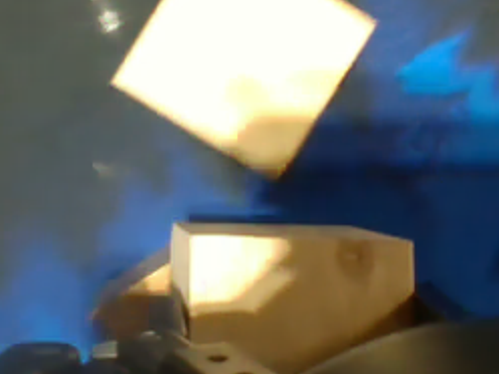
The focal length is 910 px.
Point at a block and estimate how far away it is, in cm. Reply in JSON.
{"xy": [252, 41], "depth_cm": 23.7}
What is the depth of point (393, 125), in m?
0.29
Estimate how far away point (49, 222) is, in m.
0.29
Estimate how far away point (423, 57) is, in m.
0.28
